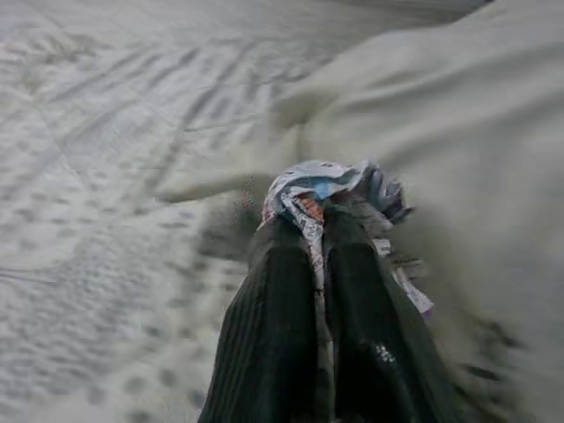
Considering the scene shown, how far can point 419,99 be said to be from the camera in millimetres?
160

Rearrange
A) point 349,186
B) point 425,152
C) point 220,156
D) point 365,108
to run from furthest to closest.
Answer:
point 220,156, point 365,108, point 425,152, point 349,186

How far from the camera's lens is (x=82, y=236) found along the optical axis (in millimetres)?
228

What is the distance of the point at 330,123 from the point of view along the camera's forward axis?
0.186 m

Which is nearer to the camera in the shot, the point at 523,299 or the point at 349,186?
the point at 349,186

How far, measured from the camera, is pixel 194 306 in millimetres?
194

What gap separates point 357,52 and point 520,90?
98mm

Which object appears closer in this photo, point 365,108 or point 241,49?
point 365,108

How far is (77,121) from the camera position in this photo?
351 millimetres

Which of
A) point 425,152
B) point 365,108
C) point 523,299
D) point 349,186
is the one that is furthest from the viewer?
point 365,108

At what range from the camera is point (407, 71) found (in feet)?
0.556

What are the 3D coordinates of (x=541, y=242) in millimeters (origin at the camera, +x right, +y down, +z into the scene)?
(89, 11, 123)

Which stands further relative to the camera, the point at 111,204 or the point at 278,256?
the point at 111,204

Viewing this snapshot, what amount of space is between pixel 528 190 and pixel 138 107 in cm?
37.0

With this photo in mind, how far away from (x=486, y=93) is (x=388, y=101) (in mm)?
40

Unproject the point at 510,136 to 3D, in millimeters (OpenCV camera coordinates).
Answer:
(87, -28, 136)

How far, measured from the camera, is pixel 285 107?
0.689ft

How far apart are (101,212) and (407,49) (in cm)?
21.6

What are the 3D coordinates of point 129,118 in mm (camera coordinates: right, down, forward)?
(-155, -93, 366)

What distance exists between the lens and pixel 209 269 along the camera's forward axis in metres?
0.215

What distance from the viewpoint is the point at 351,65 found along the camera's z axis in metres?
0.199

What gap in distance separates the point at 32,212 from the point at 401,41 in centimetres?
25.7

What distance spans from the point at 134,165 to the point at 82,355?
0.561 feet
